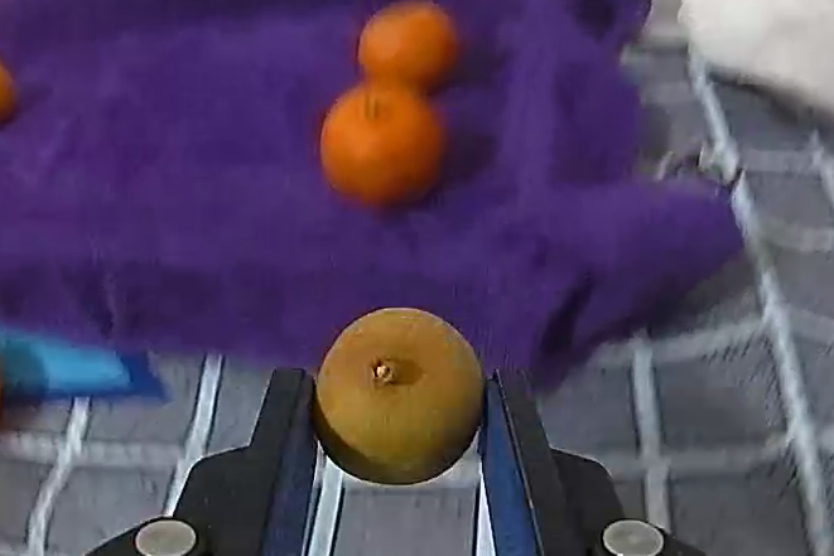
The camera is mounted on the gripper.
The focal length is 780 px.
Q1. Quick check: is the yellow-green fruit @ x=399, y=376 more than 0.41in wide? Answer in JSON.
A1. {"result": true}

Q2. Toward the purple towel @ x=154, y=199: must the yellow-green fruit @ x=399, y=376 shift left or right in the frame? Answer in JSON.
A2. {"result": "left"}

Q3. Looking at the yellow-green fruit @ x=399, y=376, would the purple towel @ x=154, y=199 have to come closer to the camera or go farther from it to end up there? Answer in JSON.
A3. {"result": "closer"}

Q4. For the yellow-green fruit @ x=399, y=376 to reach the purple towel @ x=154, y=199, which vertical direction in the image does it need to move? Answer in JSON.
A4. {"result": "up"}

